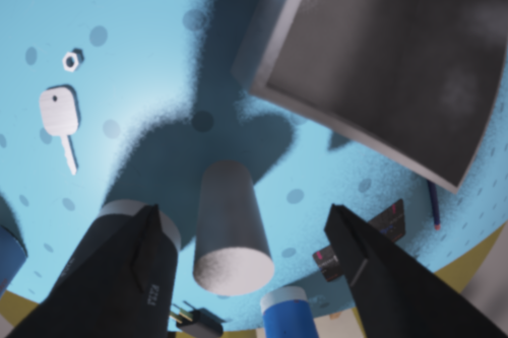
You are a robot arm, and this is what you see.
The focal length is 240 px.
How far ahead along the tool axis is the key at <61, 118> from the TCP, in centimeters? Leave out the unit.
3.8
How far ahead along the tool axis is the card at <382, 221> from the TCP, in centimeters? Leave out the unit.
4.6
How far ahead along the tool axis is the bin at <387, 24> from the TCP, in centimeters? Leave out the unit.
4.4
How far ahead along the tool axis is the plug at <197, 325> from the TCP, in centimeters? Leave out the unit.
2.4
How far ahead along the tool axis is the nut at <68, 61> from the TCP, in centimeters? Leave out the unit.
4.0
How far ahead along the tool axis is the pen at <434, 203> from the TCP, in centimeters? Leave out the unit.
4.2
